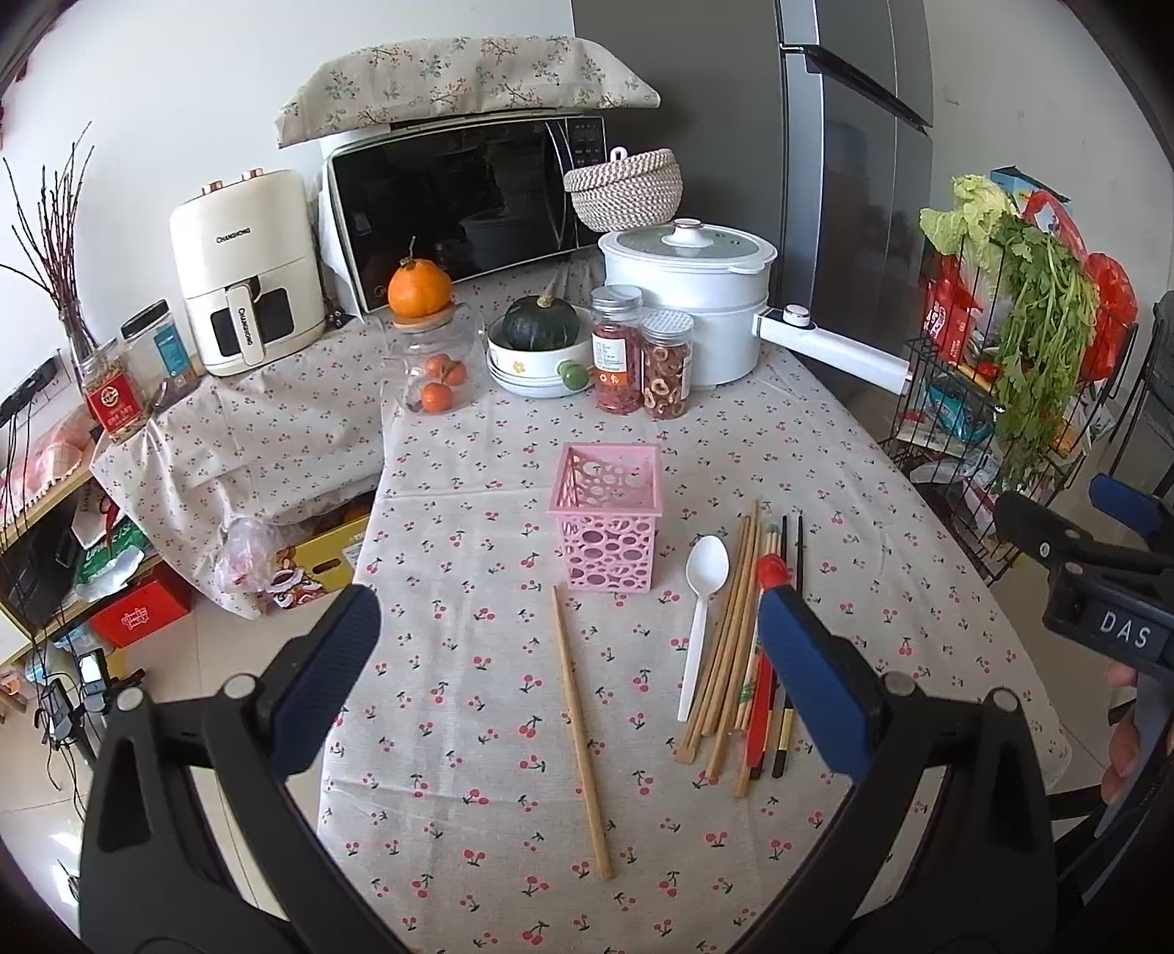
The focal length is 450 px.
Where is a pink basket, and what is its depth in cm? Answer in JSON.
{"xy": [621, 541], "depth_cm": 31.5}
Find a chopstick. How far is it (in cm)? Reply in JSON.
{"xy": [569, 680], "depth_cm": 29.6}
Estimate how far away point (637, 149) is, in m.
0.769
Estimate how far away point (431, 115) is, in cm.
45.1
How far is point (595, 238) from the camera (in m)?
0.725
